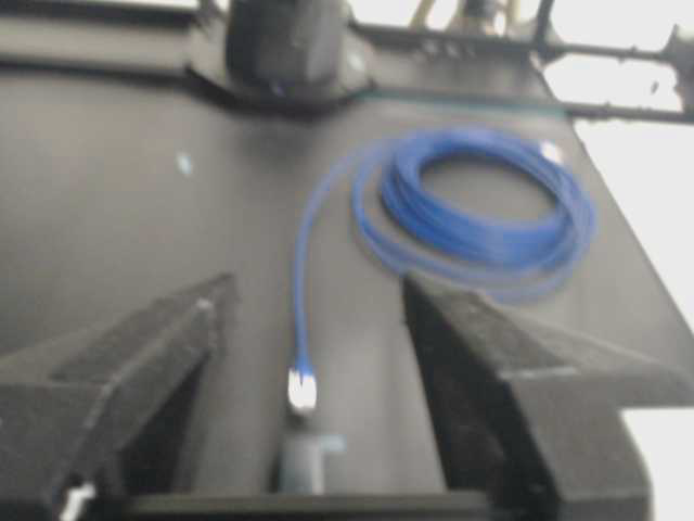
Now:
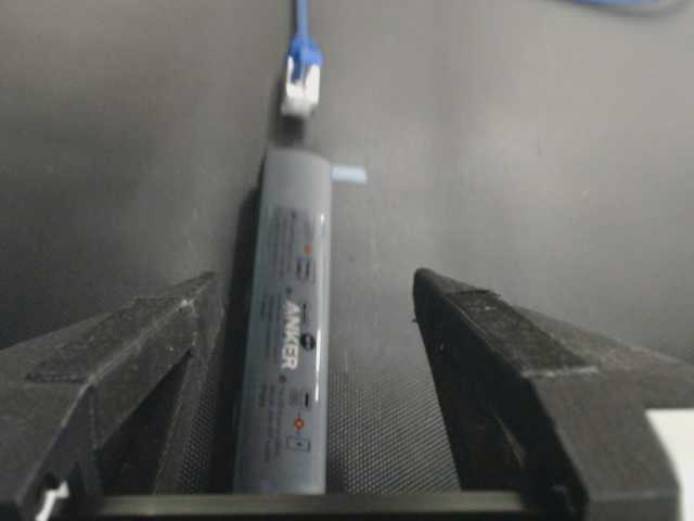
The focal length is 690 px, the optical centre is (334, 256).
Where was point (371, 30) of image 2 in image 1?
[353, 357]
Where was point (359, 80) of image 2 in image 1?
[345, 399]
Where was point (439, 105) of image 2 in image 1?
[400, 410]
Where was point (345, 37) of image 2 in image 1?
[335, 366]
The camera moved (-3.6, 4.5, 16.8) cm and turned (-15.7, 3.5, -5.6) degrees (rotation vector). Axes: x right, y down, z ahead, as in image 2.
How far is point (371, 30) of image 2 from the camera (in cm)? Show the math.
Match in image 1: (353, 357)
Lens distortion: small
Without the rotation = (353, 357) rotated by (15.7, -3.5, 5.6) degrees = (310, 166)
Shift in y = 166 - 30 = 136 px
Pixels from centre = 166 - 256 = -90 px
Depth = (focal length * move down - pixels from centre * move ahead) / shift = (690 * 4.5 - (-90) * 16.8) / 136 = (3105 - (-1512)) / 136 = 4617 / 136 = 33.9 cm
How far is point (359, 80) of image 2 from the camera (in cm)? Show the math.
Match in image 1: (345, 399)
Lens distortion: small
Without the rotation = (345, 399) rotated by (15.7, -3.5, 5.6) degrees = (298, 206)
Shift in y = 206 - 80 = 126 px
Pixels from centre = 206 - 256 = -50 px
Depth = (focal length * move down - pixels from centre * move ahead) / shift = (690 * 4.5 - (-50) * 16.8) / 126 = (3105 - (-840)) / 126 = 3945 / 126 = 31.3 cm
